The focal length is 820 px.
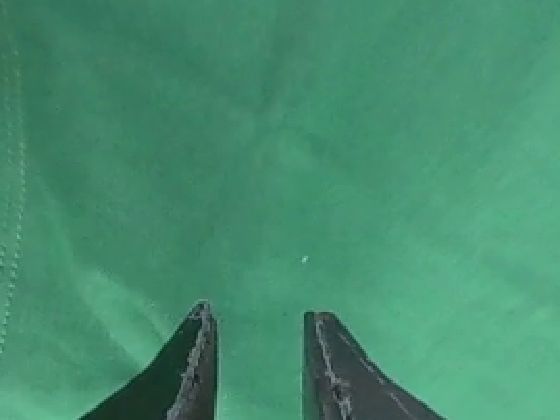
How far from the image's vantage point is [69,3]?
176mm

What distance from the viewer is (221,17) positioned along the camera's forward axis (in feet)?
0.592

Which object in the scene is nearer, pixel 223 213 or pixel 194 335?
pixel 194 335

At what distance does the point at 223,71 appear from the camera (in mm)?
184

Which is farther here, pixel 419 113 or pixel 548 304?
pixel 548 304

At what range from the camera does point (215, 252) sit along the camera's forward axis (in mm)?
196

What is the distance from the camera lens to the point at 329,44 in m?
0.184

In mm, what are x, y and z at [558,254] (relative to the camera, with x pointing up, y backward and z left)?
(-11, -206, -71)

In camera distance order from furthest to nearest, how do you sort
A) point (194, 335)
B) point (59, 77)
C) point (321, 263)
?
point (321, 263)
point (59, 77)
point (194, 335)

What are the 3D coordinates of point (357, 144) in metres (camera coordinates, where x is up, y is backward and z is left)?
(0.015, -0.192, -0.018)

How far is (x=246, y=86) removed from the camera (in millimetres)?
185

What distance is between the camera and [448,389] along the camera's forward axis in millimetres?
218

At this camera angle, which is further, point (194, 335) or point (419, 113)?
point (419, 113)

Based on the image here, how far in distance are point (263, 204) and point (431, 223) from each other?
4.2cm

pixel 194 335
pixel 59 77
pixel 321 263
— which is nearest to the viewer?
pixel 194 335

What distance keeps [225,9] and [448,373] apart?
11.0cm

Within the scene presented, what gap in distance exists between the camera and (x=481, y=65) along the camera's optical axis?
188mm

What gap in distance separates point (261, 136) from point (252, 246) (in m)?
0.027

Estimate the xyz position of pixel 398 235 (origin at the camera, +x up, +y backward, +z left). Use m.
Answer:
(-0.006, -0.200, -0.029)

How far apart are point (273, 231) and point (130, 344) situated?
0.147 ft

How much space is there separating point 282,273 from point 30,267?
6.0cm

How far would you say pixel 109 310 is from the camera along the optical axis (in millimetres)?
197

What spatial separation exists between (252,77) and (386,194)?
0.042m
